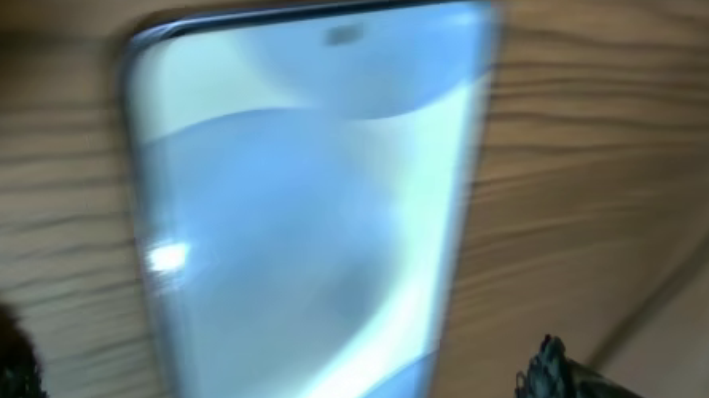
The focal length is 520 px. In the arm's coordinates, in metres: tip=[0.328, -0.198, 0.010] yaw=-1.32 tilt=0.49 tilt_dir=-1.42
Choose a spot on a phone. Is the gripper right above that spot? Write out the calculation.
Phone: at (306, 104)
Spot straight below the gripper: (237, 306)
Error right in the picture ≈ 0.016 m
Error up in the picture ≈ 0.043 m
Picture right, in the arm's axes = (cos(yaw), sin(yaw)) = (cos(-1.32), sin(-1.32)) = (0.248, -0.969)
Picture up, in the arm's axes = (-sin(yaw), cos(yaw)) = (0.969, 0.248)
Move = error right × picture right + error up × picture up = 0.016 × (0.248, -0.969) + 0.043 × (0.969, 0.248) = (0.046, -0.005) m
New position = tip + move = (0.328, -0.198) + (0.046, -0.005) = (0.374, -0.203) m
Length of the move = √(0.046² + (-0.005)²) = 0.046 m
Lined up (within 0.02 m)? 0.046 ≥ 0.02, so no
